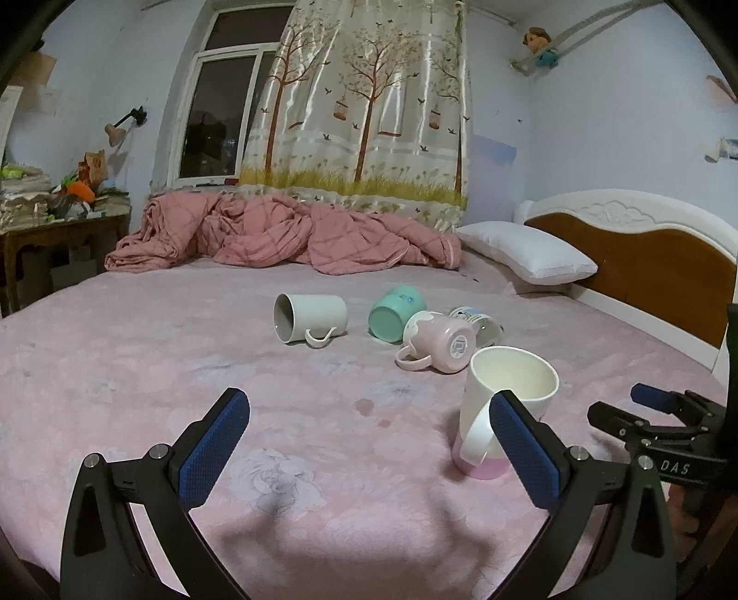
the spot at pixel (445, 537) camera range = 15cm
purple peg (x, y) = not in the image
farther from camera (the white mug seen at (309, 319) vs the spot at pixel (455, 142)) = the spot at pixel (455, 142)
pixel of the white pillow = (526, 256)
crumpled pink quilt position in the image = (285, 236)
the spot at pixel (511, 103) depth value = 129cm
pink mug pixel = (440, 341)
